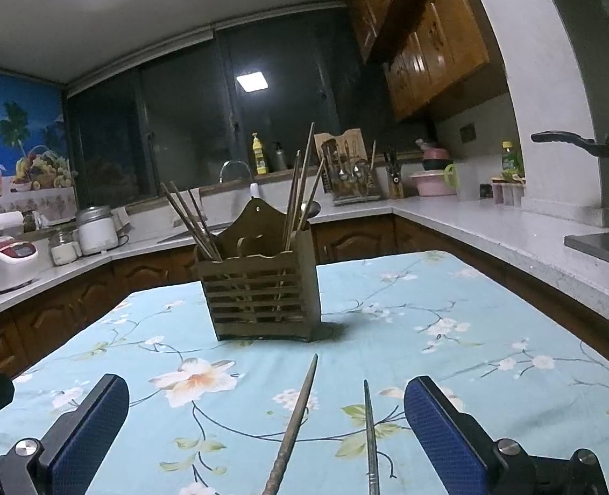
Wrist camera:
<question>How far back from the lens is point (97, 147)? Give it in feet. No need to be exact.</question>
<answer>7</answer>
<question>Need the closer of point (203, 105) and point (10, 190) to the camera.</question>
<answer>point (10, 190)</answer>
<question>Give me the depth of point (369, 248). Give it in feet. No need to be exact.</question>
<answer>5</answer>
